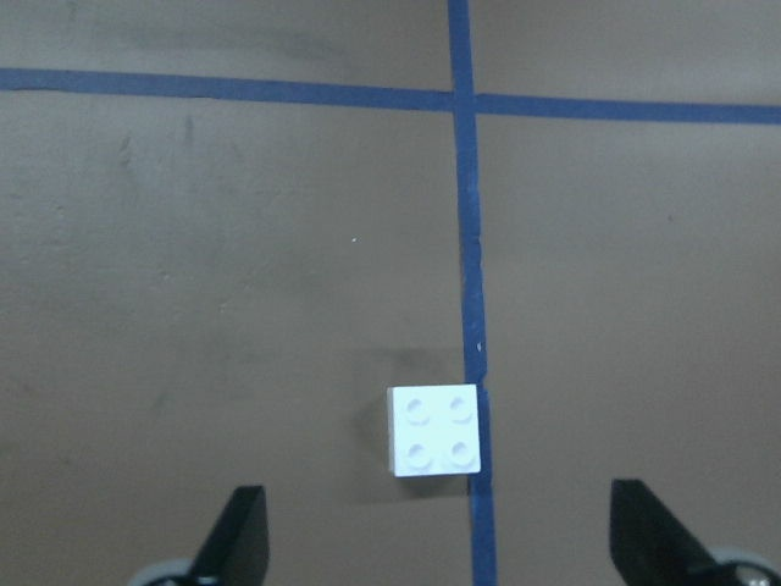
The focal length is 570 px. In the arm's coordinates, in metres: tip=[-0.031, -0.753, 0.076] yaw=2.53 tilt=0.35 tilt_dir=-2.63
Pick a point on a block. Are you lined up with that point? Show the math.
Block: pixel (432, 420)
Going straight down, the gripper lands at: (405, 478)
Gap right in the image ≈ 0.010 m
Gap up in the image ≈ 0.020 m
Image right, in the arm's axes = (cos(yaw), sin(yaw)) = (cos(2.53), sin(2.53)) = (-0.819, 0.574)
Image up, in the arm's axes = (-sin(yaw), cos(yaw)) = (-0.574, -0.819)
Move = gap right × image right + gap up × image up = 0.010 × (-0.819, 0.574) + 0.020 × (-0.574, -0.819) = (-0.020, -0.011) m
Target = tip + move = (-0.031, -0.753) + (-0.020, -0.011) = (-0.051, -0.764) m
Distance to move = √((-0.020)² + (-0.011)²) = 0.023 m
Lined up (within 0.02 m)? 0.023 ≥ 0.02, so no
